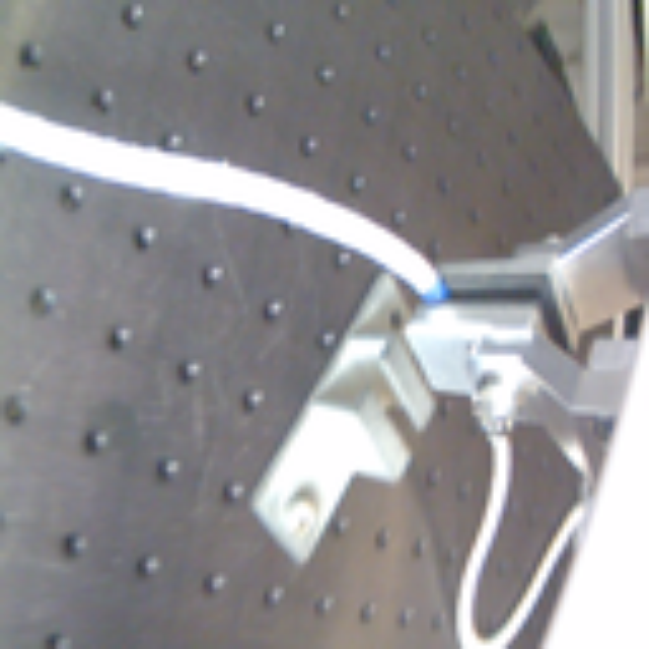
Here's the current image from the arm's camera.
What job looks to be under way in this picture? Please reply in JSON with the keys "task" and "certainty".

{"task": "working near a metal bracket and cabled hardware on a perforated board", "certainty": "low"}

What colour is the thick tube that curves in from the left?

White

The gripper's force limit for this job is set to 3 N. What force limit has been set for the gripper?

3 N

How far off is the surface at (458, 210) from whoever took this picture? I need it in centimetres. No need to be exact. Spell it out.

Twenty-five centimetres

Estimate depth: the surface at (382, 109). I need it in centimetres. No need to be exact. Spell it out.

Twenty-two centimetres

How far is the bolted bracket at (357, 433) from where the picture was taken? I need it in centimetres. No need to be exact. Spell it out.

Nineteen centimetres

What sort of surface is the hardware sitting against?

A dark metal board with rows of holes

